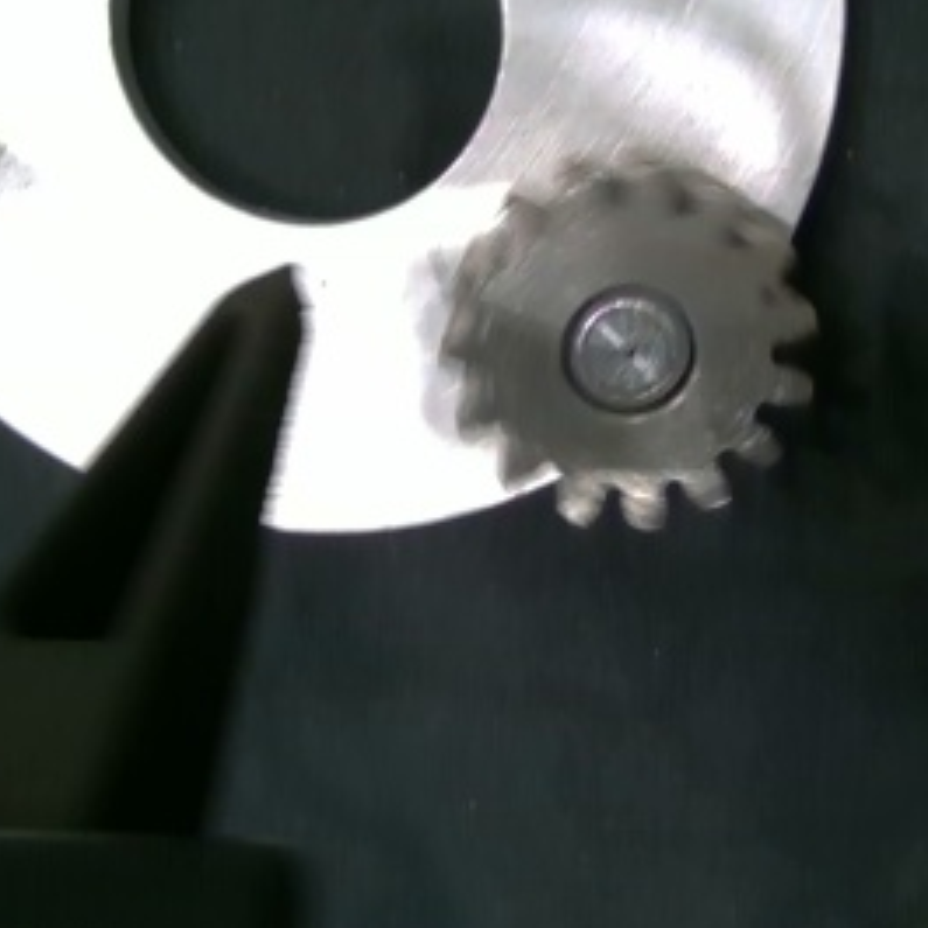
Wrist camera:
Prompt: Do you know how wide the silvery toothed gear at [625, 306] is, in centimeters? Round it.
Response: 4 cm.

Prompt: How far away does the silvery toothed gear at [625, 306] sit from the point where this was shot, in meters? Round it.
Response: 0.12 m.

